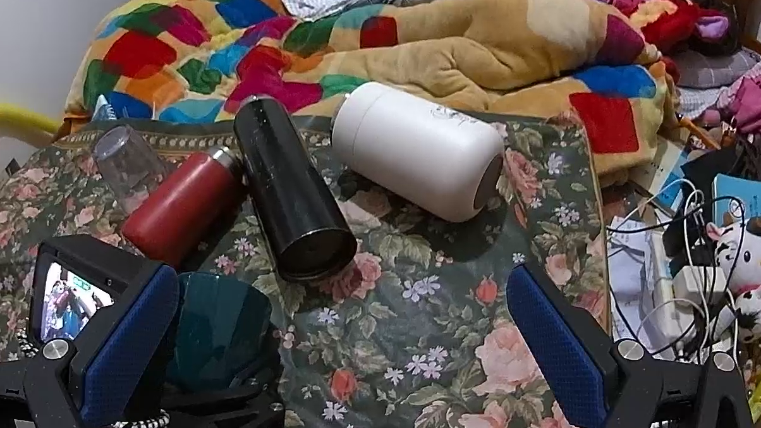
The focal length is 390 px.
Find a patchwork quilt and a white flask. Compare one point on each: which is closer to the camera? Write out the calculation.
Patchwork quilt: at (170, 57), depth: about 77.9 cm
White flask: at (437, 157), depth: about 27.5 cm
Depths: 27.5 < 77.9
Closer to the camera: white flask
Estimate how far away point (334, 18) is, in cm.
82.7
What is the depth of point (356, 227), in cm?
32.7
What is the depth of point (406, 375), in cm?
22.8
